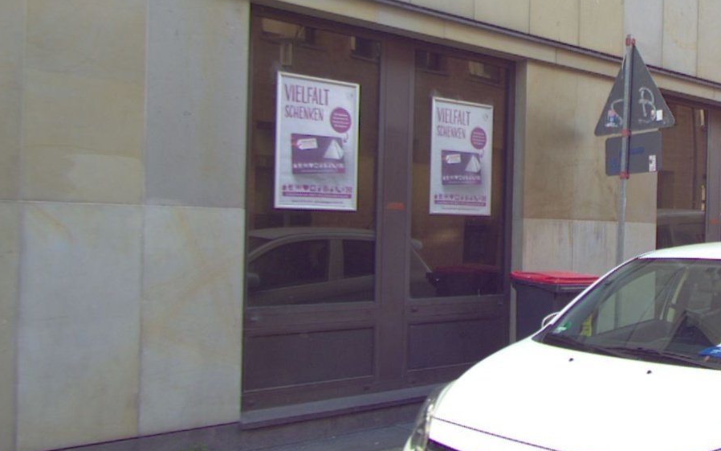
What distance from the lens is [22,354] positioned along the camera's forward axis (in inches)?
179

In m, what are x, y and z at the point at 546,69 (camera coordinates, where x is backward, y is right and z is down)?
(-6.58, 1.57, -1.27)

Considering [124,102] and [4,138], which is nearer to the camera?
[4,138]

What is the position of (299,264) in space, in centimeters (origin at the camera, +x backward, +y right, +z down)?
(-598, -42, 28)

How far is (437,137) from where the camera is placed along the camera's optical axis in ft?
20.2

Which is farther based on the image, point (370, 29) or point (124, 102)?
point (370, 29)

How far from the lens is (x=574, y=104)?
6787 mm

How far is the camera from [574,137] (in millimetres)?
6758

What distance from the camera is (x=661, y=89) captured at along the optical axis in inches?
249

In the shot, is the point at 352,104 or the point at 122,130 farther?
the point at 352,104

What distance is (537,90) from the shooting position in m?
6.51

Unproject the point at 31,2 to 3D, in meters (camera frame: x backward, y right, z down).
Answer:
(-4.55, -1.68, -1.12)

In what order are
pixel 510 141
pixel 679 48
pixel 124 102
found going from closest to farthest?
pixel 124 102, pixel 510 141, pixel 679 48

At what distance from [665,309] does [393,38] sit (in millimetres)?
2715

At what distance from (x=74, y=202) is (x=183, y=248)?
63 cm

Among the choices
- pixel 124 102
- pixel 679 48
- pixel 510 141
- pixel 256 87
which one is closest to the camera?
pixel 124 102

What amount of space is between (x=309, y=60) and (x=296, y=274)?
1.45 metres

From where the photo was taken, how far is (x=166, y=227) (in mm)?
4951

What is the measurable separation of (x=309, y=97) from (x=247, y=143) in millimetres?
571

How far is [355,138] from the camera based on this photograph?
578cm

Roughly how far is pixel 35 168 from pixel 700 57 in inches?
245

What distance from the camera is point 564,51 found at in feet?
21.8

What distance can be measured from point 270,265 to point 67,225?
1.39 m
